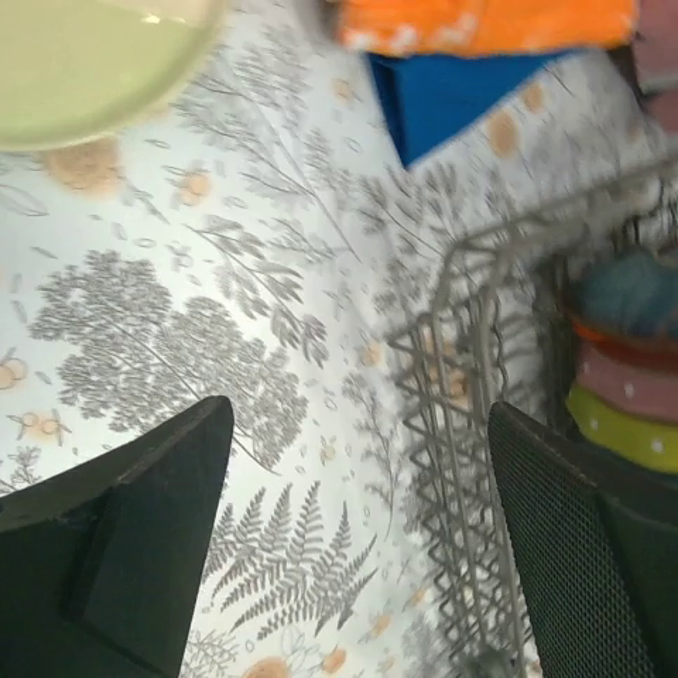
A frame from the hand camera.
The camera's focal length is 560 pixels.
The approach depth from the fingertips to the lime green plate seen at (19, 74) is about 0.129 m.
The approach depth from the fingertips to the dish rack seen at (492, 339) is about 0.181 m.
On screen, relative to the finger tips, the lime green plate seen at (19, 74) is higher.
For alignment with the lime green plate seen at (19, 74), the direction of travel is left.
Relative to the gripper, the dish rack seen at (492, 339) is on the right.
